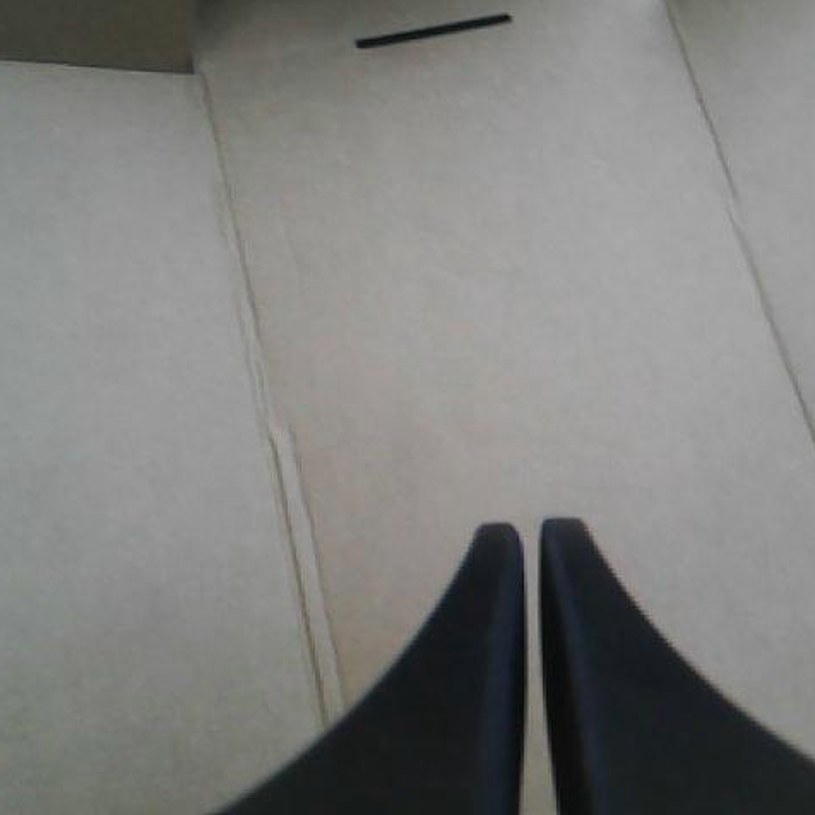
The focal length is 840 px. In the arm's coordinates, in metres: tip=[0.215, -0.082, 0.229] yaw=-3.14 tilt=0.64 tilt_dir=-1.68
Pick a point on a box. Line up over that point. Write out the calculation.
Box: pixel (529, 302)
Where the gripper would land: (490, 596)
Gap right in the picture: about 0.016 m
Gap up in the picture: about 0.105 m
Picture right, in the arm's axes = (cos(yaw), sin(yaw)) = (cos(-3.14), sin(-3.14)) = (-1.000, -0.002)
Picture up, in the arm's axes = (-sin(yaw), cos(yaw)) = (0.002, -1.000)
Move = gap right * picture right + gap up * picture up = 0.016 * (-1.000, -0.002) + 0.105 * (0.002, -1.000) = (-0.016, -0.105) m
Target = tip + move = (0.215, -0.082) + (-0.016, -0.105) = (0.199, -0.187) m
Length of the move = sqrt((-0.016)^2 + (-0.105)^2) = 0.106 m
Already lined up (within 0.02 m)? 0.106 >= 0.02, so no
